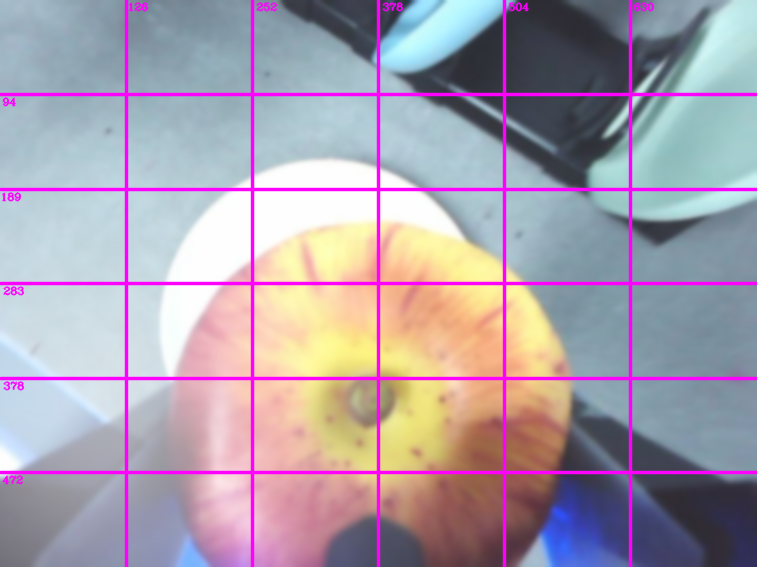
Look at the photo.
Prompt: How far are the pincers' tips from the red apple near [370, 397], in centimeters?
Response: 4.7 centimeters

